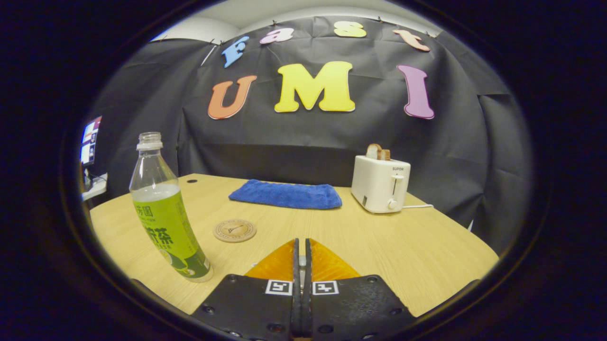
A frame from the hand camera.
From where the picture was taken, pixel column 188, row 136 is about 75.6 centimetres away.
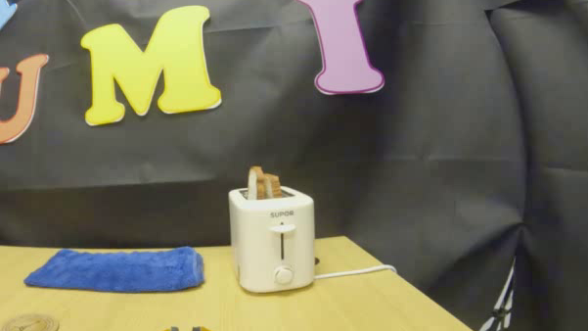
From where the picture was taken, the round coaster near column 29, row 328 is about 25.4 centimetres away.
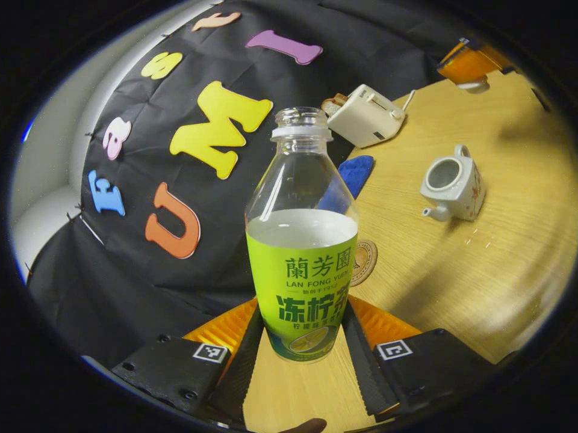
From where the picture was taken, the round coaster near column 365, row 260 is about 28.4 centimetres away.
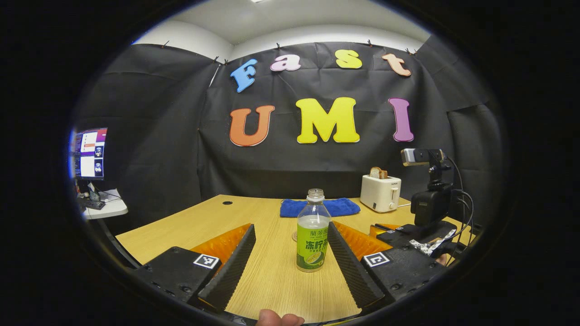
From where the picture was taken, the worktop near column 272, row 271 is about 22.0 centimetres away.
